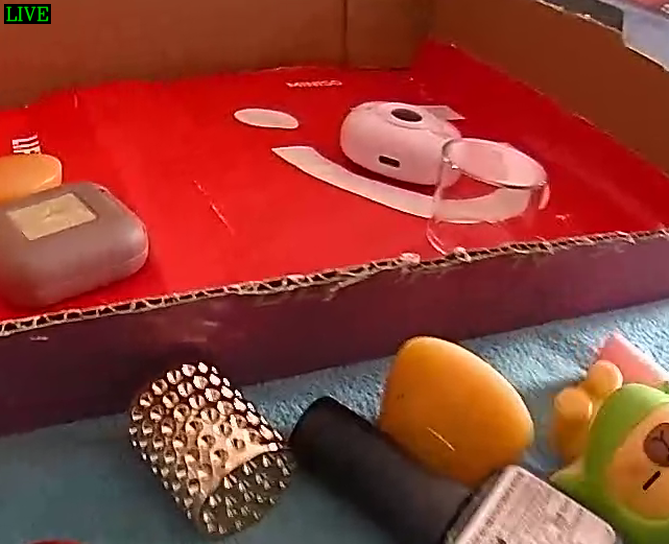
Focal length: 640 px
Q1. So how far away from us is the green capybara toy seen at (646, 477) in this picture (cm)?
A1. 12.2 centimetres

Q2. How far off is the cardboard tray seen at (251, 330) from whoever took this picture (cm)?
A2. 14.0 centimetres

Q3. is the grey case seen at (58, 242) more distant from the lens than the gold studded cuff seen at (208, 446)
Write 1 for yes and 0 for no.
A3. 1

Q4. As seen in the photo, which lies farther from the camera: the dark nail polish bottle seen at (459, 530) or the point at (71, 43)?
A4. the point at (71, 43)

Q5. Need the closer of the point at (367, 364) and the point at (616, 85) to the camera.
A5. the point at (367, 364)

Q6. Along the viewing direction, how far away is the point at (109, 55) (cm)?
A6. 33.9 centimetres

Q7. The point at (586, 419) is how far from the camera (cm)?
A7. 13.8 centimetres

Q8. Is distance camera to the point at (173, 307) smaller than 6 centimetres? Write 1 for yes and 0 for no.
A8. 0

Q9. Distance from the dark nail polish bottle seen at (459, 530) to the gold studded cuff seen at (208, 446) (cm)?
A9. 5.2 centimetres

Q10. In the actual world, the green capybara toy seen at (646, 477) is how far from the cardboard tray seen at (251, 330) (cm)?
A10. 9.3 centimetres

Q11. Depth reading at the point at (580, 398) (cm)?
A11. 14.2 centimetres

